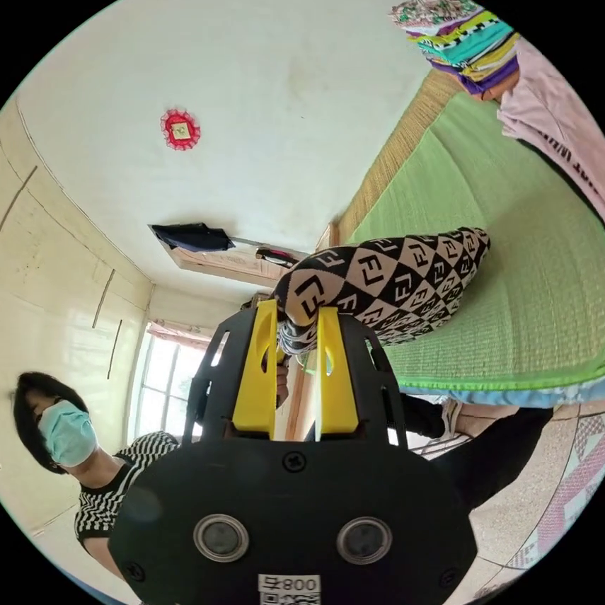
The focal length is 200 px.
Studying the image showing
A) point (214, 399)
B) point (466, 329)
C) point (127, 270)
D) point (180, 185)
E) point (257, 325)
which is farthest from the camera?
point (127, 270)

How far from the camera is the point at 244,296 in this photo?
3343 mm

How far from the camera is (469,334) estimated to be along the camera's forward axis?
300 millimetres

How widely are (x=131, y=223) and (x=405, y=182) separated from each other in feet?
8.138

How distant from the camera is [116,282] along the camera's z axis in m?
2.285

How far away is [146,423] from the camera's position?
113.84 inches

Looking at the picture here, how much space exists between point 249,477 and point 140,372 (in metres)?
4.724

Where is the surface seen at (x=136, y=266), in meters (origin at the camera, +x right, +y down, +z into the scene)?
(-2.928, -0.678, 2.715)

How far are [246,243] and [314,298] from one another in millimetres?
1890

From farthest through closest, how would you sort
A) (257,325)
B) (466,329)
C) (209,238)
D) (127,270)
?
(127,270), (209,238), (466,329), (257,325)

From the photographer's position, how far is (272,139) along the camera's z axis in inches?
33.06

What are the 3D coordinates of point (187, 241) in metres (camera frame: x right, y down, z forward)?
(-1.075, -0.586, 1.633)

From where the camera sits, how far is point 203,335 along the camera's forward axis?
3294 millimetres

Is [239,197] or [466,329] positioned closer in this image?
[466,329]

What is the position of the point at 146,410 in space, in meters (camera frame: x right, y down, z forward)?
(-3.287, 2.262, 2.981)

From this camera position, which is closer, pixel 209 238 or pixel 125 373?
pixel 209 238

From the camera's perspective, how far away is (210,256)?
2.305 m

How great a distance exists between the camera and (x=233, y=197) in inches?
50.48

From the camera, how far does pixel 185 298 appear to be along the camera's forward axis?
11.410 feet

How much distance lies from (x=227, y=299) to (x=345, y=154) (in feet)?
10.721

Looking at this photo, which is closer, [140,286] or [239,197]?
[239,197]

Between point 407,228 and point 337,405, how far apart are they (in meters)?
0.689

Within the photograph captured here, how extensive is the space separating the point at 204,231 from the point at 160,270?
6.064 ft
